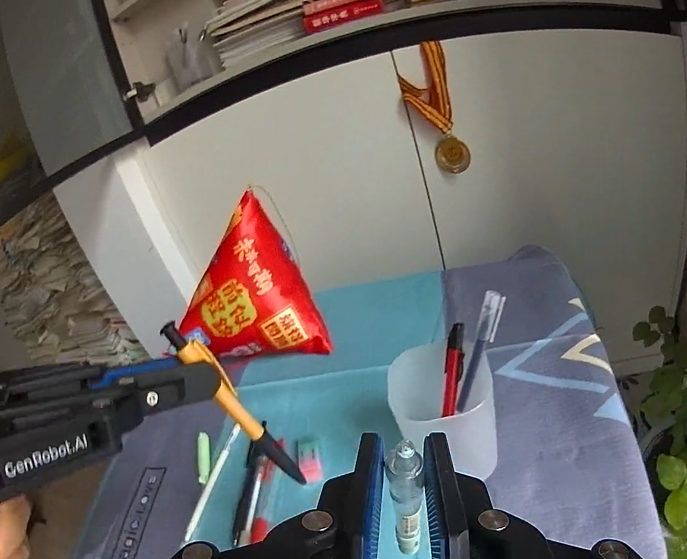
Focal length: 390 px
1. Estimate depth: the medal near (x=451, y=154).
61.5 cm
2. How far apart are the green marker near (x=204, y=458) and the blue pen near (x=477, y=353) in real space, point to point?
29.8 cm
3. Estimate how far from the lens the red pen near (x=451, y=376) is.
25.7 cm
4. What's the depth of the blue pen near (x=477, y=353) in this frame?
24.5 cm
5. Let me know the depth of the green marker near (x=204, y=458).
36.4 cm
